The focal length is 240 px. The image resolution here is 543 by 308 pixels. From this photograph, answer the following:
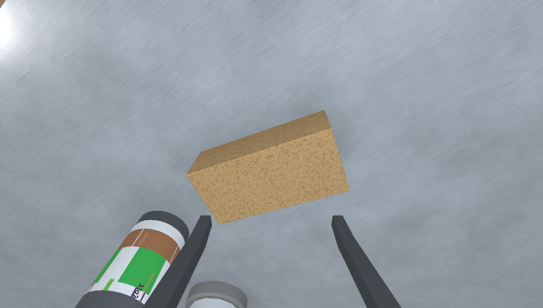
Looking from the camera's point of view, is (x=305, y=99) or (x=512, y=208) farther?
(x=512, y=208)

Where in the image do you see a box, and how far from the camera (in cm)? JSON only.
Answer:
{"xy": [270, 169], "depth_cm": 19.4}

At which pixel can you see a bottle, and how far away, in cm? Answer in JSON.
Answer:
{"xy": [137, 263], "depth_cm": 22.3}

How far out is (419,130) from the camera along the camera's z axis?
0.704 ft

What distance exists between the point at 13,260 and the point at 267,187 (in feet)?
1.376

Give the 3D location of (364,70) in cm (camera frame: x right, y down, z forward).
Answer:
(7.5, -6.7, 19.2)

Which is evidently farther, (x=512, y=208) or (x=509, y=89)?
(x=512, y=208)

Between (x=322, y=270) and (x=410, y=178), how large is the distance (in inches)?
6.66

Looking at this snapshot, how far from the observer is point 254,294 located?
355mm

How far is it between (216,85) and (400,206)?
0.746 ft

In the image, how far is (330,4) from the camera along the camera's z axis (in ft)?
0.563

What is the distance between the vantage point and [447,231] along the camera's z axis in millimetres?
273

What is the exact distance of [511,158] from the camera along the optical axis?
22.3 cm

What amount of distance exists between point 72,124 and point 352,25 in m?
0.268

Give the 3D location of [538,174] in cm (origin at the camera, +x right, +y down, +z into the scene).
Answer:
(25.8, 2.0, 23.0)

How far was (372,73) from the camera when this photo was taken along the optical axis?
19.3cm

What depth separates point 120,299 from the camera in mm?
196

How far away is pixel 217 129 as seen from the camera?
225 mm

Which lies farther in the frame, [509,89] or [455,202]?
[455,202]
